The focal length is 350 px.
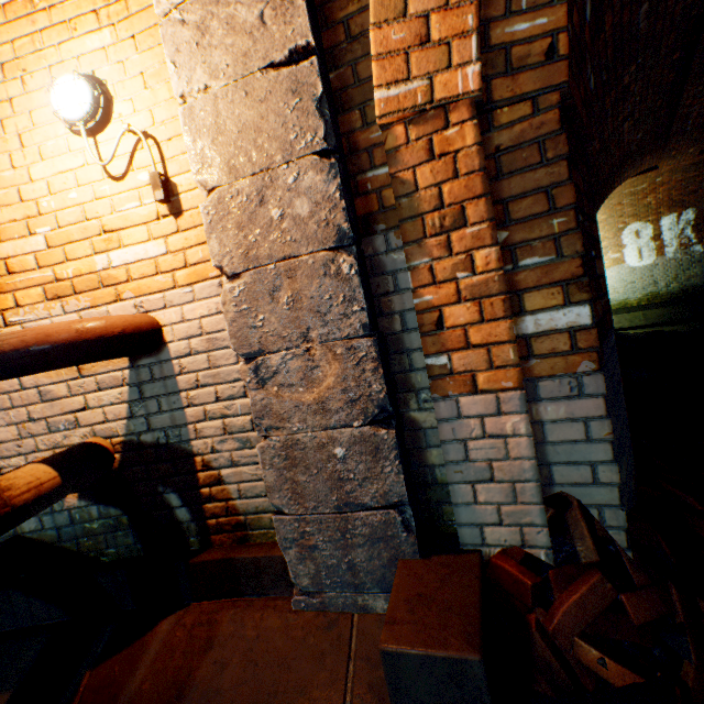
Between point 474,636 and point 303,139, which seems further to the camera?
point 303,139

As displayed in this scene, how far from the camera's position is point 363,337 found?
1510 millimetres

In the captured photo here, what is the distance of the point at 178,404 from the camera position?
1942 millimetres

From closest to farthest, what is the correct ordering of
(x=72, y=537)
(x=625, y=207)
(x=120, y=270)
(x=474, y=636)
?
(x=474, y=636)
(x=120, y=270)
(x=72, y=537)
(x=625, y=207)

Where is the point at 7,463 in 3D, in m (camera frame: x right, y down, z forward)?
(-2.00, 0.65, 2.04)

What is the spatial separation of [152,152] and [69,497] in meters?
1.99

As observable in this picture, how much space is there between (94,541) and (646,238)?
663 inches

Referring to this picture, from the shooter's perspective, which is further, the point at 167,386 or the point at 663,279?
the point at 663,279

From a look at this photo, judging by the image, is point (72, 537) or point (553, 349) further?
point (72, 537)

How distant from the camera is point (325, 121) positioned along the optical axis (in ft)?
4.67

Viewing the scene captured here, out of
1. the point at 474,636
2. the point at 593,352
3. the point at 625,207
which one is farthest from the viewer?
the point at 625,207

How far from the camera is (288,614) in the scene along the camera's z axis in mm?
1704

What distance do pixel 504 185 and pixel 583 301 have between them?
1.85 ft

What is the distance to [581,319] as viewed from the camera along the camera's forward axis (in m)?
1.39

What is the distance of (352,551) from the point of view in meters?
1.60

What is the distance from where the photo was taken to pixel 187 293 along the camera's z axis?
1.87m

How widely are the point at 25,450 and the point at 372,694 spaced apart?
221 centimetres

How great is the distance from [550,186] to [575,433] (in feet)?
3.28

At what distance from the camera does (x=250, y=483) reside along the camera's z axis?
1916mm

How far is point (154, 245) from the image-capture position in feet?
6.16

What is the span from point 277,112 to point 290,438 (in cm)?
140

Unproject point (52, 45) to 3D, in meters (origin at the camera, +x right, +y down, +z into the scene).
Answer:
(-1.57, -1.61, 1.85)

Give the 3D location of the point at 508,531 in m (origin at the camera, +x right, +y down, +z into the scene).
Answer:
(0.65, 0.74, 1.46)
